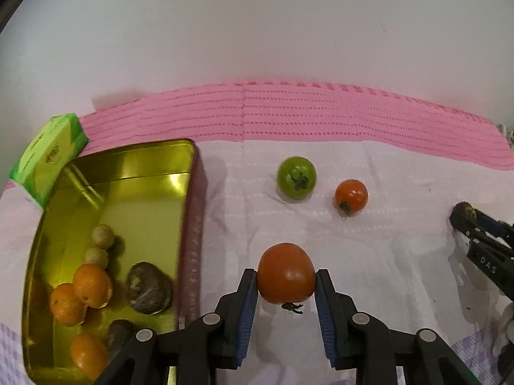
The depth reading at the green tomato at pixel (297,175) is 0.193 m.
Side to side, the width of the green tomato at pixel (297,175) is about 0.036 m.
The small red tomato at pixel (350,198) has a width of 0.031 m.
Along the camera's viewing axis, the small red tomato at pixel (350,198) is 0.197 m out.
